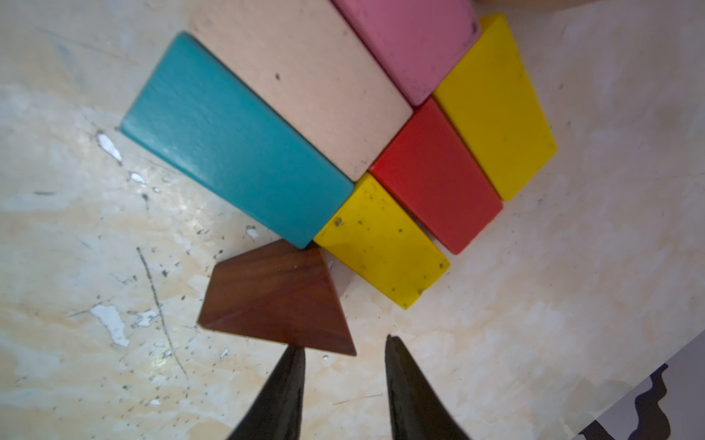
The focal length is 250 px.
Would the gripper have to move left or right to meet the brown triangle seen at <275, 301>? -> Left.
